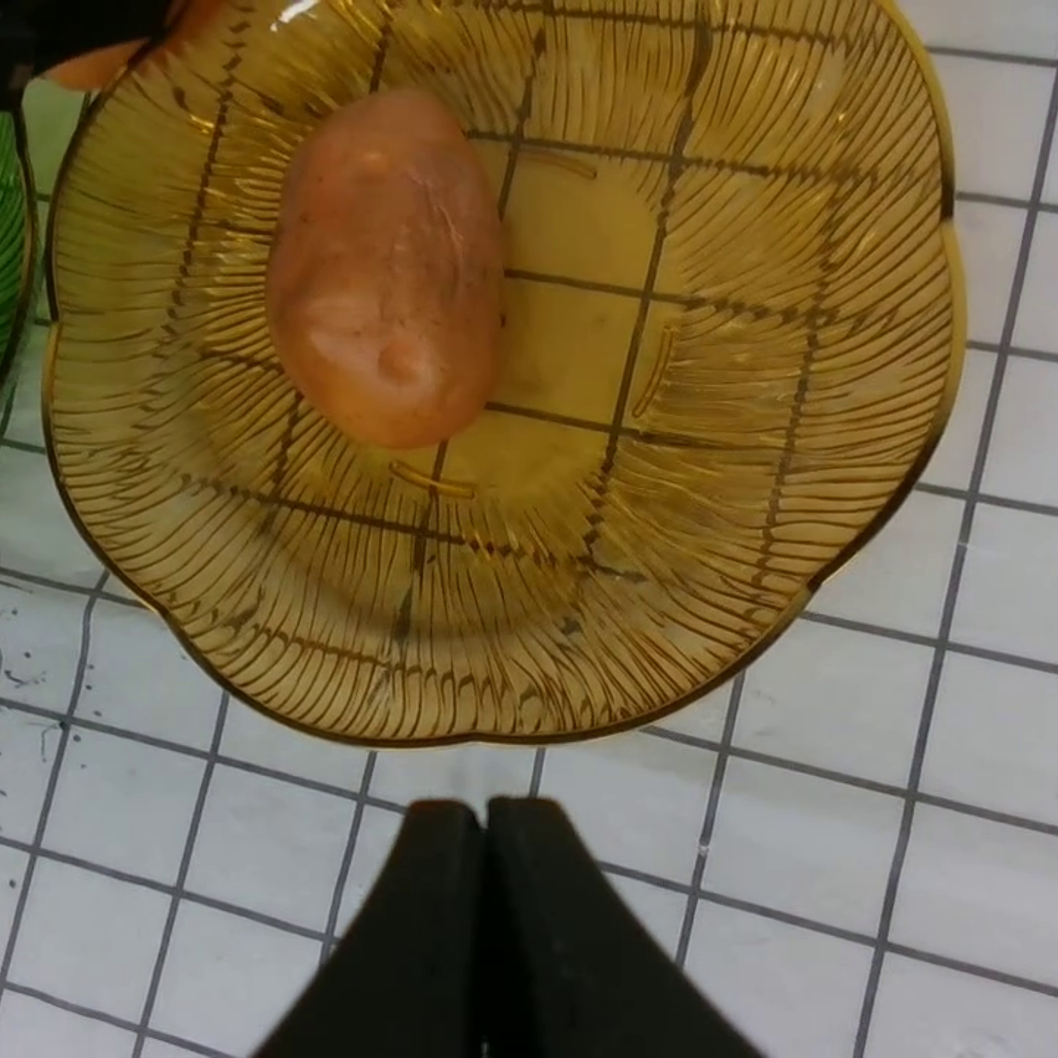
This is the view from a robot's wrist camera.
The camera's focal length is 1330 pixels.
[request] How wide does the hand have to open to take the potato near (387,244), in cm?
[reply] 6.2
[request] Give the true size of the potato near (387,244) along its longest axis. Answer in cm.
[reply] 9.4
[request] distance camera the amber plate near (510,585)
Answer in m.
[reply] 0.381
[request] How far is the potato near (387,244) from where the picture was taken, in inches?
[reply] 13.4
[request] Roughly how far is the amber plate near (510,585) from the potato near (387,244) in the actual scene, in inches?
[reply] 4.0
